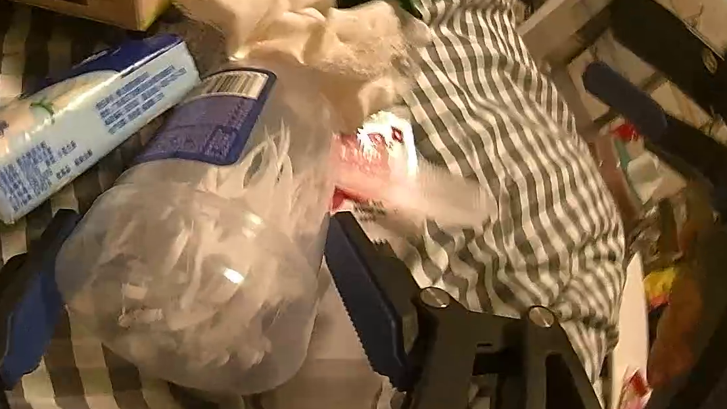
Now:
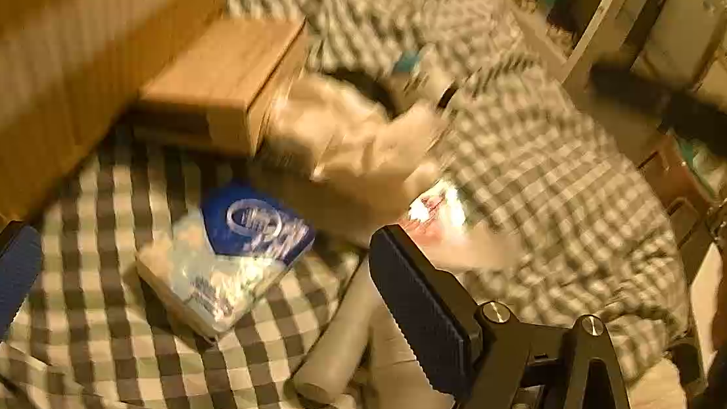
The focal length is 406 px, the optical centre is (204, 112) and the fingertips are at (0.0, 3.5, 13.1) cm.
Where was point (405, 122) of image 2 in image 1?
[367, 13]
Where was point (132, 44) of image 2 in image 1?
out of view
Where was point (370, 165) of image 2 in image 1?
[315, 57]
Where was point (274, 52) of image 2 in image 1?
out of view
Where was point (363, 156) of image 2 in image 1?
[307, 44]
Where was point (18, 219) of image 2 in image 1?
out of view
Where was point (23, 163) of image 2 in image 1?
out of view
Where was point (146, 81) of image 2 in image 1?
out of view
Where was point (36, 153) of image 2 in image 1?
out of view
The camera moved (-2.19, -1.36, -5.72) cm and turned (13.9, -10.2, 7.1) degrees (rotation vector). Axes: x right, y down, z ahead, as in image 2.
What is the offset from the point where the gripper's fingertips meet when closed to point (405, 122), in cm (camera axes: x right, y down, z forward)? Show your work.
Same point in image 1: (367, 13)
Lens distortion: too large to triangulate
Depth by eye ≈ 18.0 cm
Right of the camera ≈ 9.8 cm
Down from the camera ≈ 0.5 cm
Offset = (right, down, depth) - fingertips = (9.8, 0.5, 18.0) - (0.0, 3.5, 13.1) = (9.8, -3.0, 4.9) cm
Between the fingers? no
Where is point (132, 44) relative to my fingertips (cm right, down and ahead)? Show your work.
Same point in image 1: out of view, so can't triangulate
Depth by eye ≈ 17.2 cm
Right of the camera = (x - centre x) · depth / focal length = (132 - 204) · 17.2 / 406 = -3.1 cm
Down from the camera = (y - centre y) · depth / focal length = (44 - 112) · 17.2 / 406 = -2.9 cm
Offset = (right, down, depth) - fingertips = (-3.1, -2.9, 17.2) - (0.0, 3.5, 13.1) = (-3.1, -6.4, 4.1) cm
Between the fingers? no
